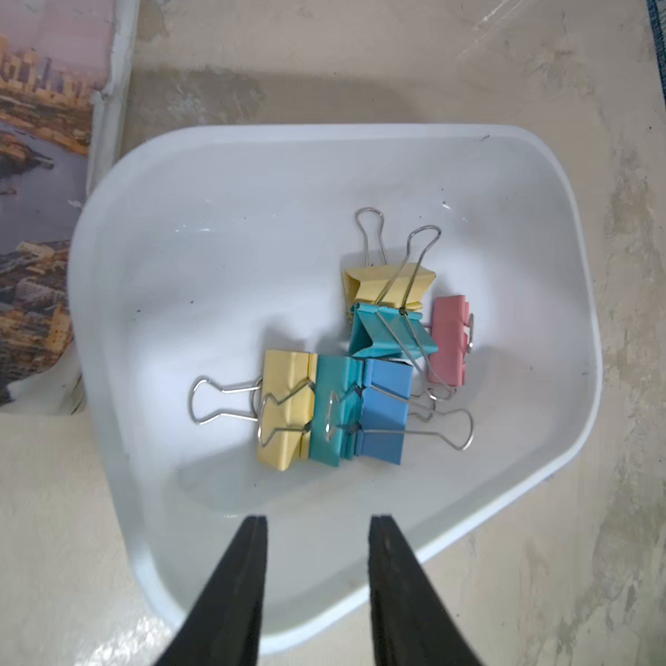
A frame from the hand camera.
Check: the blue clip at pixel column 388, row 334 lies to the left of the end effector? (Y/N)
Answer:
N
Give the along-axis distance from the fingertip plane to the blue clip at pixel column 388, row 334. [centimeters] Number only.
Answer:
11.2
